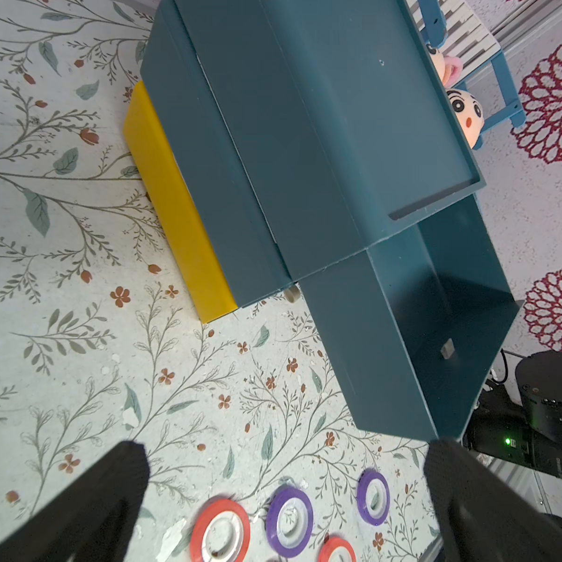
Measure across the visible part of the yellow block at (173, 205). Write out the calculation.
Real size: about 19.1 cm
Endpoints: (130, 102), (220, 316)
Size in the image = sqrt((220 - 130)^2 + (316 - 102)^2) = 232 px
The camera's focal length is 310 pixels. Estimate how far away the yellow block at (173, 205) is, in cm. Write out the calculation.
Distance from the camera = focal length * real size / size in the image = 310 * 19.1 / 232 = 25.5 cm
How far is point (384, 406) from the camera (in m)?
0.182
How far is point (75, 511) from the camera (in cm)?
6.5
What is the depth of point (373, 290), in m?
0.165
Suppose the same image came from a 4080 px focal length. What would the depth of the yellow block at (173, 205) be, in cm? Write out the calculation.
Distance from the camera = focal length * real size / size in the image = 4080 * 19.1 / 232 = 335.9 cm
